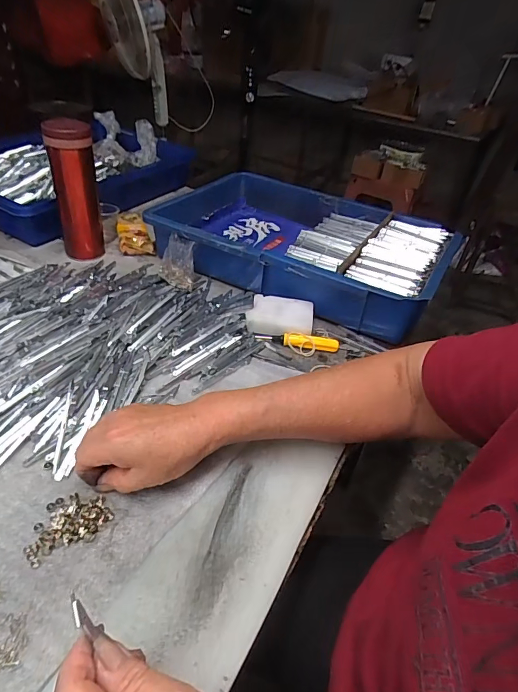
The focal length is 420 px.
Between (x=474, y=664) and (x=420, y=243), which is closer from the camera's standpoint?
(x=474, y=664)

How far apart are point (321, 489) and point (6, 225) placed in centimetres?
61.3

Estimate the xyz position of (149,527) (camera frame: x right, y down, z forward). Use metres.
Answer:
(-0.086, 0.142, 0.329)

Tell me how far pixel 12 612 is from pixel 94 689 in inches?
4.56

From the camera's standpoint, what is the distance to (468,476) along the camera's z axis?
28.2 cm

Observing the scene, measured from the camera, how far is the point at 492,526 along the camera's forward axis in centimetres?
22.9

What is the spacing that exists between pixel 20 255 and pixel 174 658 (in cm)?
57.2

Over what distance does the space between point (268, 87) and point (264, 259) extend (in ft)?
4.742

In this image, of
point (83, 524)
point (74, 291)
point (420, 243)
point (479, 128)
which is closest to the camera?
point (83, 524)

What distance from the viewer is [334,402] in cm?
34.7

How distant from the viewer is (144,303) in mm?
515

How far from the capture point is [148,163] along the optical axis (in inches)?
31.29

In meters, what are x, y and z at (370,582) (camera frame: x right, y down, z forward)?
(0.099, 0.208, 0.372)

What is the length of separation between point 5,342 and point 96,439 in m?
0.180

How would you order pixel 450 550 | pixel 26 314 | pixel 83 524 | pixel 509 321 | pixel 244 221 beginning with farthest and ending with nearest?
pixel 509 321, pixel 244 221, pixel 26 314, pixel 83 524, pixel 450 550

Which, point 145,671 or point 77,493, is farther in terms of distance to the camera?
point 77,493

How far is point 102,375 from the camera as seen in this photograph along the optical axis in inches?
17.00

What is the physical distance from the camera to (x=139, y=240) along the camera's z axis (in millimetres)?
658

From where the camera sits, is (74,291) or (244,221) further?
(244,221)

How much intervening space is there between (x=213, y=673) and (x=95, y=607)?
0.294 ft

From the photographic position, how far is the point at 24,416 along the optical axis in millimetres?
390

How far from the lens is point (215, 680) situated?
0.255m

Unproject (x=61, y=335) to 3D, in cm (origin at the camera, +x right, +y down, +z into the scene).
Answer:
(-21.2, -1.2, 45.2)
